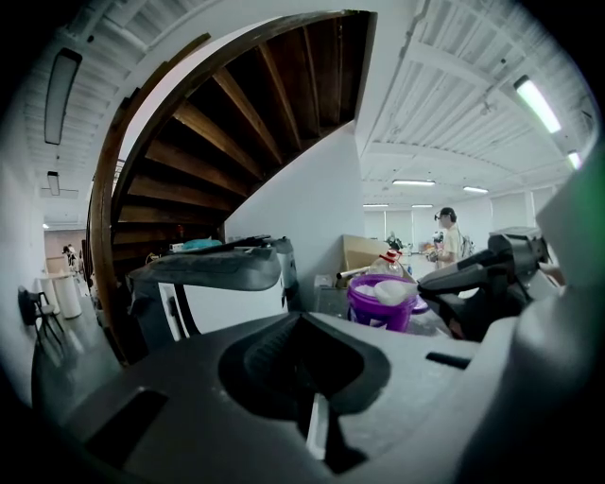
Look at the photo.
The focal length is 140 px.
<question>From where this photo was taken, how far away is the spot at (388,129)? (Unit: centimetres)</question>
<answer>152.2</answer>
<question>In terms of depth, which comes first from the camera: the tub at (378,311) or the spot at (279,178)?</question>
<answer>tub at (378,311)</answer>
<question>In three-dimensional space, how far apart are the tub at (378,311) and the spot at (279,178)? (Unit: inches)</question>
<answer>63.3</answer>
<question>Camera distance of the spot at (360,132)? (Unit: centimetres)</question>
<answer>141.2</answer>
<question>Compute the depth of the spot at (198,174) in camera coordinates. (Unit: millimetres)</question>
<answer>878</answer>
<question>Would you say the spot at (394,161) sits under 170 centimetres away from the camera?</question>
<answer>no</answer>
